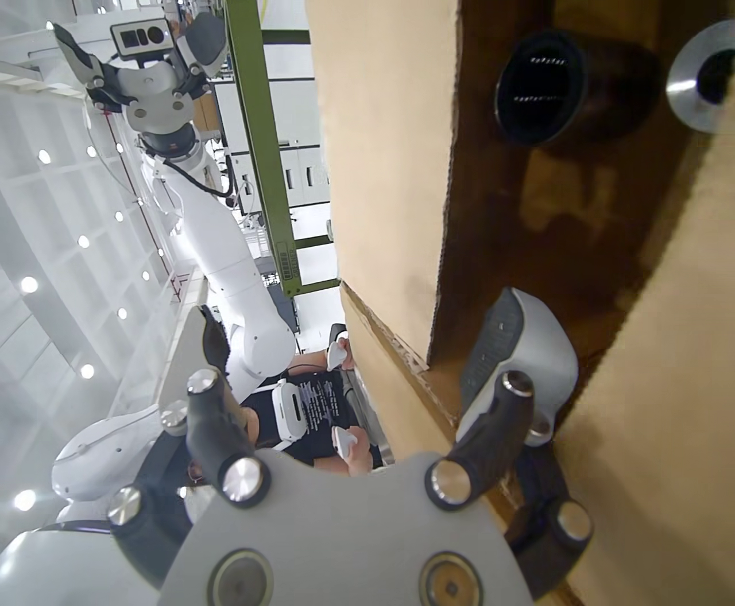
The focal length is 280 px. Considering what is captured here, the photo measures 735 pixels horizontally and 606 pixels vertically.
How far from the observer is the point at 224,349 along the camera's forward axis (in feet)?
0.353

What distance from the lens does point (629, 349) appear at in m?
0.053

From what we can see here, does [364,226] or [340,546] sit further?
[364,226]

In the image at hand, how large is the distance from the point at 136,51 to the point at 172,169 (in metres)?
0.134

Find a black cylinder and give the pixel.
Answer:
[540,98]

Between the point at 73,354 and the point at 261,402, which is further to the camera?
the point at 73,354

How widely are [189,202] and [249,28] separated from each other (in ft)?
1.137

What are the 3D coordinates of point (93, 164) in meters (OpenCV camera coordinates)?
(-4.860, -2.427, 4.785)

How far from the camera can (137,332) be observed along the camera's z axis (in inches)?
211.98

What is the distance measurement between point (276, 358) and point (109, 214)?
666.0 centimetres

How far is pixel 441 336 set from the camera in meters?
0.141

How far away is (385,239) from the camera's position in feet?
0.469

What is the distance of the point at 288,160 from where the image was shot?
1650mm

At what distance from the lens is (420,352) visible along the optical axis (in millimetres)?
151

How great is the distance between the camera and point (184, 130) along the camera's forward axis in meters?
0.314

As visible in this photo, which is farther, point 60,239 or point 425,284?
point 60,239

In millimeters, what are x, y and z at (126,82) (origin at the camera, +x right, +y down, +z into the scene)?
(-226, -210, 249)

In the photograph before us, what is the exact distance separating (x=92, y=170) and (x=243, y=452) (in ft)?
23.216
